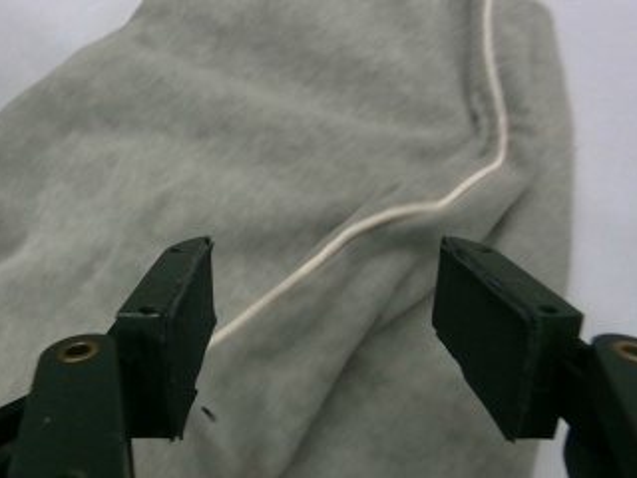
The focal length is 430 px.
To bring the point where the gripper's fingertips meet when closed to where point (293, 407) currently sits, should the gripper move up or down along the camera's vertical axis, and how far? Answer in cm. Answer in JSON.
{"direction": "down", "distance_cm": 4.1}

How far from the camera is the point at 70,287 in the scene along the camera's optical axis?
0.153 metres

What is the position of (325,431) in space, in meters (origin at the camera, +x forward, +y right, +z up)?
(0.124, 0.002, -0.055)

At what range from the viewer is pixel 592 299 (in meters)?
0.157

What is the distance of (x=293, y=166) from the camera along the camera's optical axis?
0.178 m

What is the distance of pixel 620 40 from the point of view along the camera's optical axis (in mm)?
225

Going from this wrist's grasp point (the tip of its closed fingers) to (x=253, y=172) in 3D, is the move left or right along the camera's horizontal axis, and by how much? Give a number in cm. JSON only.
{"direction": "left", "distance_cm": 2.7}

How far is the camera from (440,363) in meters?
0.132

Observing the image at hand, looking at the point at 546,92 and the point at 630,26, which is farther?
the point at 630,26

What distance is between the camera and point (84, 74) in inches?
7.34

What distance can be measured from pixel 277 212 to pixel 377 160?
47mm

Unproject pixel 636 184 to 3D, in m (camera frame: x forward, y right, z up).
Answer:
(0.182, 0.126, 0.022)

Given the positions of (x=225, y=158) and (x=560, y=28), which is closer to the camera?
(x=225, y=158)

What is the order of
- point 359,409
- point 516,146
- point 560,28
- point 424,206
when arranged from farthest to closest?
point 560,28, point 516,146, point 424,206, point 359,409

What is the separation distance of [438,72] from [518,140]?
0.049 metres

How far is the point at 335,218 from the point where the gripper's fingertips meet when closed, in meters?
0.057

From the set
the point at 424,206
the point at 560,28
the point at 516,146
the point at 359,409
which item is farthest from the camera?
the point at 560,28

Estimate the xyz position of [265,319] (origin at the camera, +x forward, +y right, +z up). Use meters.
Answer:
(0.134, -0.017, -0.025)

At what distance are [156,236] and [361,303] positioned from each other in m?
0.081

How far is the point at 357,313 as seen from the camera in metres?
0.141

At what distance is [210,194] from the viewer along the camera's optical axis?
6.66 inches

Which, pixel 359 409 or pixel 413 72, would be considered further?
pixel 413 72

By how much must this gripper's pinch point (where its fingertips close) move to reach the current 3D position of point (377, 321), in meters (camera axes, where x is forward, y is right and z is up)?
(0.031, 0.019, -0.021)

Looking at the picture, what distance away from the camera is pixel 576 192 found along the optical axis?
17.9 cm

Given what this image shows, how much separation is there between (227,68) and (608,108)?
0.173 metres

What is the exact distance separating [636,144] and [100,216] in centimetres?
22.4

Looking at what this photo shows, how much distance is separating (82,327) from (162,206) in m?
0.053
